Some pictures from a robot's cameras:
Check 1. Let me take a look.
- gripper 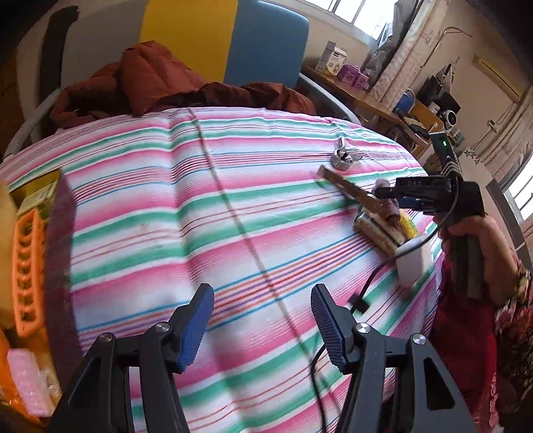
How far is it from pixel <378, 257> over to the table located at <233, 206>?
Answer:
20.6 centimetres
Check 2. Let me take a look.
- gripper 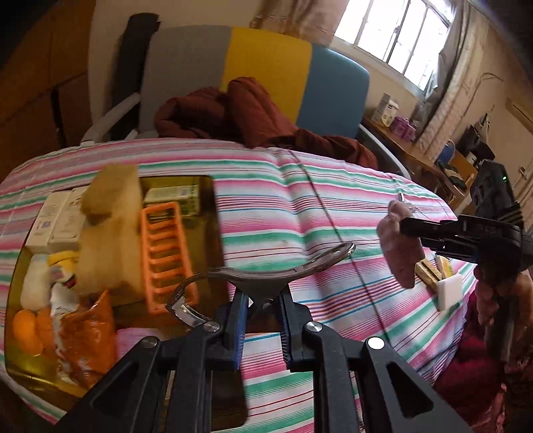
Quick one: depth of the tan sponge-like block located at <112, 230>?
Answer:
15.9 centimetres
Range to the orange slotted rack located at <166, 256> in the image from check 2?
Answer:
19.4 centimetres
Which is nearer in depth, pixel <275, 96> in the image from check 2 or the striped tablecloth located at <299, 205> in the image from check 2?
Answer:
The striped tablecloth located at <299, 205> in the image from check 2
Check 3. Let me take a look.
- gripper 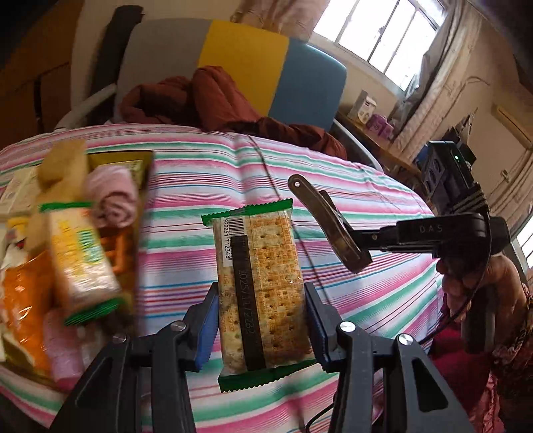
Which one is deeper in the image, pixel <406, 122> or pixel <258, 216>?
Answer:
Pixel <406, 122>
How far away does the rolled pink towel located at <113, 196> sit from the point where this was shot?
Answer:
14.2 centimetres
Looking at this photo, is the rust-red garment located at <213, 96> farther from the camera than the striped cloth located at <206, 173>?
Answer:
Yes
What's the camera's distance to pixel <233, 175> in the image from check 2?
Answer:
34.0 centimetres
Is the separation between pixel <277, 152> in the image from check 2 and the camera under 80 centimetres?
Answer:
Yes
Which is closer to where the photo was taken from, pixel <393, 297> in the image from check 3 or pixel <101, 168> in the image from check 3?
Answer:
Pixel <101, 168> in the image from check 3
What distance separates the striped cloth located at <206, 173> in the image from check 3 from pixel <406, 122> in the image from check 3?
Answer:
171.8 centimetres
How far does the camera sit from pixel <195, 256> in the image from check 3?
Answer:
20.8 centimetres
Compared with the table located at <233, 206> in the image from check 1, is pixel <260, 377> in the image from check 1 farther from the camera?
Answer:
No
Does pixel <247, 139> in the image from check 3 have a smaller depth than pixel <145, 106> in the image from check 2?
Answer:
Yes
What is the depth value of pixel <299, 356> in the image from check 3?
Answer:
9.2 centimetres
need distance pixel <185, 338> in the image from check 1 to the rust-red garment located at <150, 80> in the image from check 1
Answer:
40.9 centimetres
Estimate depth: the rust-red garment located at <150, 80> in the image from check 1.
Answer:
25.6 centimetres
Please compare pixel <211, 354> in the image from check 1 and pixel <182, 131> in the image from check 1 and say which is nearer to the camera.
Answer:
Pixel <211, 354> in the image from check 1
